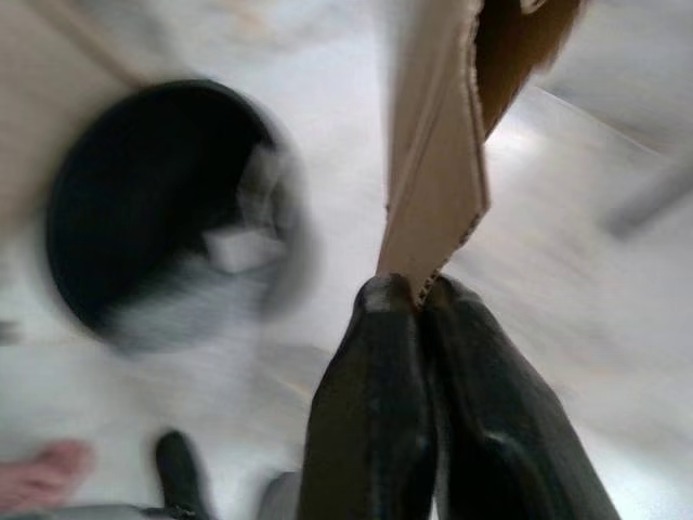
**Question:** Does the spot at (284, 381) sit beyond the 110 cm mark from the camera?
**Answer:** no

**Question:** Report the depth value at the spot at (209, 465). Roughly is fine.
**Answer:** roughly 68 cm

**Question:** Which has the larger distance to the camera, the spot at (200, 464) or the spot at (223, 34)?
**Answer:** the spot at (223, 34)

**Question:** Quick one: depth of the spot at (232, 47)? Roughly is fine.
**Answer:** roughly 81 cm

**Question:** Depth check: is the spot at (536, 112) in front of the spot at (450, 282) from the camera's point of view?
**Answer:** no

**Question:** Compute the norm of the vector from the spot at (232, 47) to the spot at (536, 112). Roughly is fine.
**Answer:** roughly 55 cm

